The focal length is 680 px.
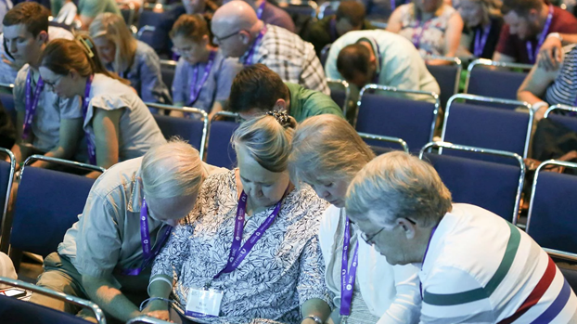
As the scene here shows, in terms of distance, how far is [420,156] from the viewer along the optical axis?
3.25 meters

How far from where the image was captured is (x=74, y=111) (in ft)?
12.3

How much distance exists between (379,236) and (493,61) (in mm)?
3773

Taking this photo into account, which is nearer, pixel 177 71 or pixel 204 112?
pixel 204 112

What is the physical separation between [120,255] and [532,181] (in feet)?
7.12

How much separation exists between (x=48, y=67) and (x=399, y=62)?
7.65 ft

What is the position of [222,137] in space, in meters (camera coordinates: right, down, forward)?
(-0.35, -0.13, 3.63)

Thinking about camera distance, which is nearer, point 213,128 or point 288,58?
point 213,128

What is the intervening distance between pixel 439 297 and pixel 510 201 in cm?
172

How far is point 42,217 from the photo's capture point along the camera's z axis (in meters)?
2.90

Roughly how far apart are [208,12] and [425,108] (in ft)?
8.87

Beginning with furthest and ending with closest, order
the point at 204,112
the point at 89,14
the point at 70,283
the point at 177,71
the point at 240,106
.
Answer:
the point at 89,14 > the point at 177,71 > the point at 204,112 > the point at 240,106 > the point at 70,283

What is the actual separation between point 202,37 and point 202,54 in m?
0.12

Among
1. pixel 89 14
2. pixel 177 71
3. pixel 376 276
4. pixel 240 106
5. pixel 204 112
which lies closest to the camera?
pixel 376 276

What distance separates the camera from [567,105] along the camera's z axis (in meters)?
4.33

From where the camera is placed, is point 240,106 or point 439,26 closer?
point 240,106

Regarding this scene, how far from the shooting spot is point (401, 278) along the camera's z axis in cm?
209

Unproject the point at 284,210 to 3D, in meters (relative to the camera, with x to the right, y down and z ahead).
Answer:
(-0.01, 0.17, 2.42)

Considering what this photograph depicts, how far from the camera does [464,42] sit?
6.06m

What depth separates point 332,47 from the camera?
5.01 meters

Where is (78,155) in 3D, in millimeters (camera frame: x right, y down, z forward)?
(-1188, -37, 3880)

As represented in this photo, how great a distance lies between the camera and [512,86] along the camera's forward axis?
4823 millimetres

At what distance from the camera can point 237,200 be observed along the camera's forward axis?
245cm
